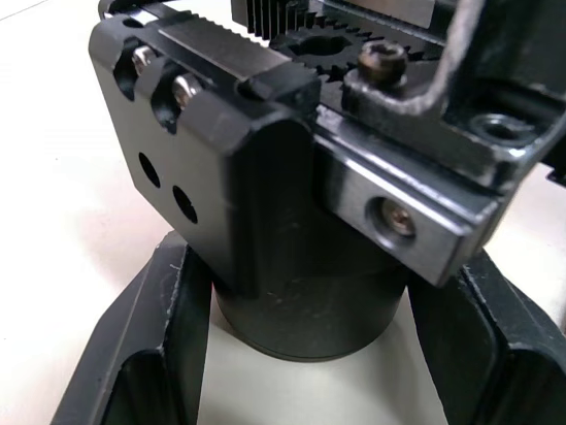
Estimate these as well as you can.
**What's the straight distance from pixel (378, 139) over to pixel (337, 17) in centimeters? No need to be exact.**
3cm

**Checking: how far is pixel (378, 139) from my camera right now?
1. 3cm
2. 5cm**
2. 5cm

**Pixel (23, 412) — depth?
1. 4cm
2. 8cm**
2. 8cm

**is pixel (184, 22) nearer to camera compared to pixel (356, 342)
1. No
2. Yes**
2. Yes

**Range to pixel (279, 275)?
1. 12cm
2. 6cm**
2. 6cm

